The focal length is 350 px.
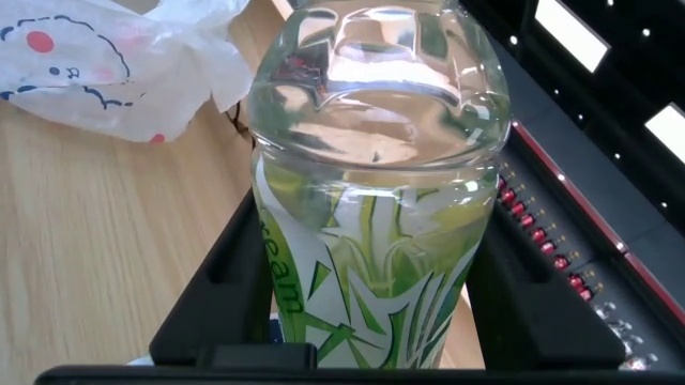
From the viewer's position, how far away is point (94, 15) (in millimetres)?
238

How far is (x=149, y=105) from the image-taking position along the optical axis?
299 millimetres

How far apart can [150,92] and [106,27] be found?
0.191 feet

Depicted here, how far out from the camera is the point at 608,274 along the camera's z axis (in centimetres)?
157.2

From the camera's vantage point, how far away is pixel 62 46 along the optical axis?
23.5 cm

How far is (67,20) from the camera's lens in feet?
0.758

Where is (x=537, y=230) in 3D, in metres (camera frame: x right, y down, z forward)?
(0.953, 0.176, 1.697)

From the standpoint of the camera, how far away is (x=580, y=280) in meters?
1.562

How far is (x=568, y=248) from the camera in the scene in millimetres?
1630

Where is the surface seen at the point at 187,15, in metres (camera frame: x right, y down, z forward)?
(-0.130, -0.151, 0.293)

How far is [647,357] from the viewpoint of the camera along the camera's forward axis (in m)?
1.378

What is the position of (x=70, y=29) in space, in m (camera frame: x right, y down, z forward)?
(-0.183, -0.111, 0.233)

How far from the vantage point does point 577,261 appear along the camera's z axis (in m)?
1.593
